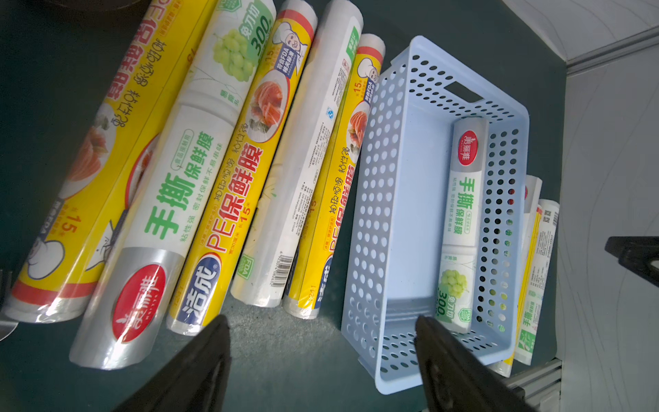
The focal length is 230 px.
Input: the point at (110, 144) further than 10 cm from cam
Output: Yes.
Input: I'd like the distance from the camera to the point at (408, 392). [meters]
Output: 0.349
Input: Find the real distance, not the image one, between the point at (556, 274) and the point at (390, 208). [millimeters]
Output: 658
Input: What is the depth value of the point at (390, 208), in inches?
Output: 9.8
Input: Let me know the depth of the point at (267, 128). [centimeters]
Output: 21.3
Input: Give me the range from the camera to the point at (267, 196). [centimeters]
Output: 21.9
